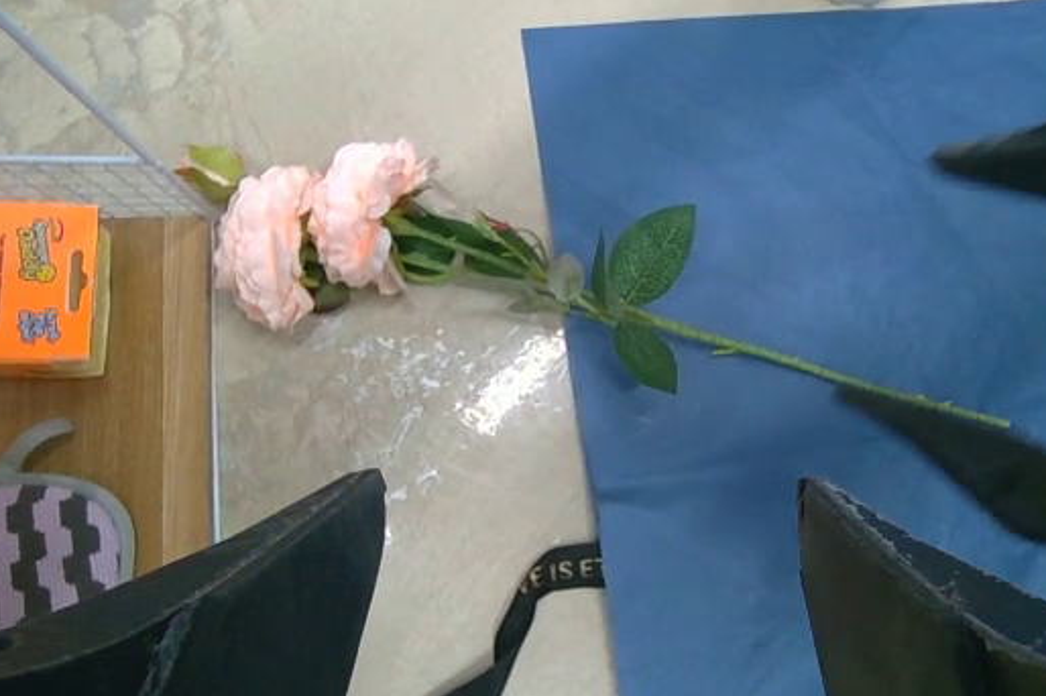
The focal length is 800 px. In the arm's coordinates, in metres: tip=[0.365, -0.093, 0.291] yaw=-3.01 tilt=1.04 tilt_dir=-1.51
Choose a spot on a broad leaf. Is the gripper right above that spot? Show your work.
Broad leaf: at (648, 261)
Going straight down, the gripper lands at: (542, 507)
Offset right in the picture: about 0.042 m
Offset up in the picture: about 0.108 m
Picture right, in the arm's axes = (cos(yaw), sin(yaw)) = (cos(-3.01), sin(-3.01)) = (-0.991, -0.131)
Picture up, in the arm's axes = (-sin(yaw), cos(yaw)) = (0.131, -0.991)
Move = offset right * picture right + offset up * picture up = 0.042 * (-0.991, -0.131) + 0.108 * (0.131, -0.991) = (-0.027, -0.113) m
New position = tip + move = (0.365, -0.093) + (-0.027, -0.113) = (0.338, -0.206) m
Distance to move = sqrt((-0.027)^2 + (-0.113)^2) = 0.116 m
Lined up (within 0.02 m)? 0.116 >= 0.02, so no
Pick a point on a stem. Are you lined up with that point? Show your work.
Stem: at (725, 344)
Going straight down, the gripper lands at: (542, 507)
Offset right in the picture: about 0.100 m
Offset up in the picture: about 0.090 m
Picture right, in the arm's axes = (cos(yaw), sin(yaw)) = (cos(-3.01), sin(-3.01)) = (-0.991, -0.131)
Picture up, in the arm's axes = (-sin(yaw), cos(yaw)) = (0.131, -0.991)
Move = offset right * picture right + offset up * picture up = 0.100 * (-0.991, -0.131) + 0.090 * (0.131, -0.991) = (-0.087, -0.102) m
New position = tip + move = (0.365, -0.093) + (-0.087, -0.102) = (0.278, -0.195) m
Distance to move = sqrt((-0.087)^2 + (-0.102)^2) = 0.134 m
Lined up (within 0.02 m)? 0.134 >= 0.02, so no
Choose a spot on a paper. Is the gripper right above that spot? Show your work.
Paper: at (910, 277)
Going straight down, the gripper lands at: (542, 507)
Offset right in the picture: about 0.217 m
Offset up in the picture: about 0.137 m
Picture right, in the arm's axes = (cos(yaw), sin(yaw)) = (cos(-3.01), sin(-3.01)) = (-0.991, -0.131)
Picture up, in the arm's axes = (-sin(yaw), cos(yaw)) = (0.131, -0.991)
Move = offset right * picture right + offset up * picture up = 0.217 * (-0.991, -0.131) + 0.137 * (0.131, -0.991) = (-0.197, -0.164) m
New position = tip + move = (0.365, -0.093) + (-0.197, -0.164) = (0.168, -0.257) m
Distance to move = sqrt((-0.197)^2 + (-0.164)^2) = 0.256 m
Lined up (within 0.02 m)? 0.256 >= 0.02, so no
